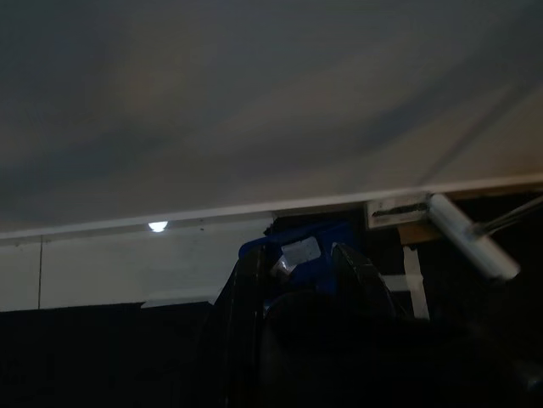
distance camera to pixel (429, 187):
551 mm
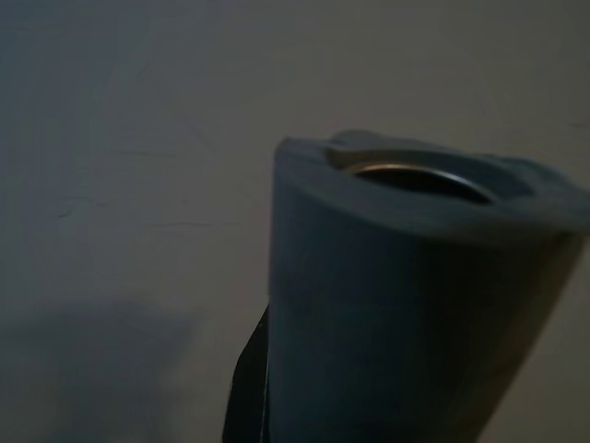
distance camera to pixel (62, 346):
263 mm
